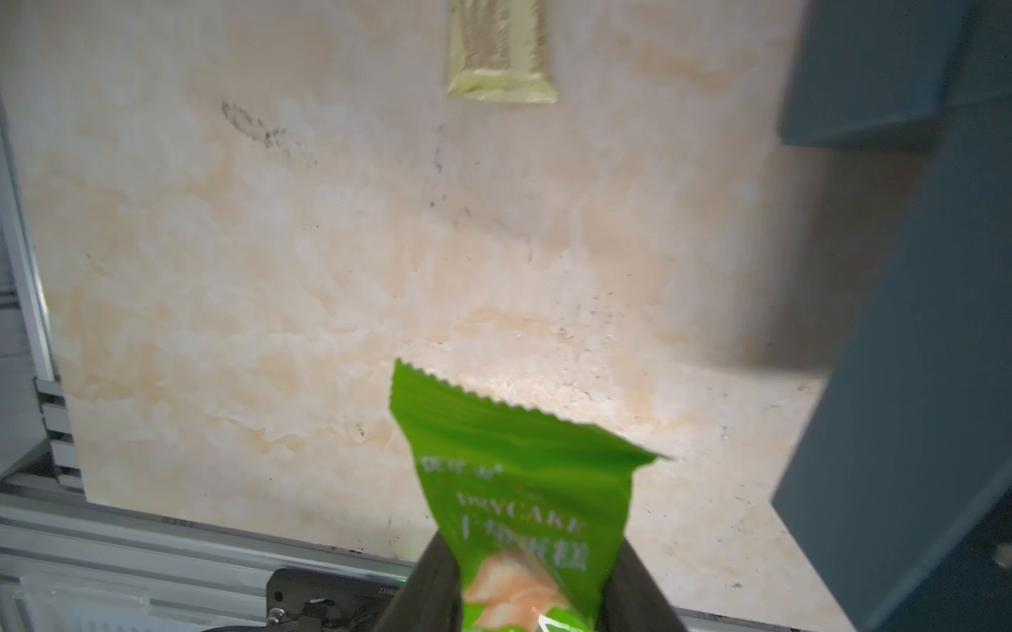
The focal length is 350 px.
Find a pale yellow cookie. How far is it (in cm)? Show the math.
Location: (502, 55)
Opposite edges: (449, 52), (545, 52)
Span in pixels = 545 − 449 = 96 px
Real span ≈ 4.4 cm
Depth = focal length × real span ÷ span in pixels = 350 × 4.4 ÷ 96 = 16.0 cm
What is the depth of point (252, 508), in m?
0.262
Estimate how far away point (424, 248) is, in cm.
20.1
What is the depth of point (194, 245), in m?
0.199
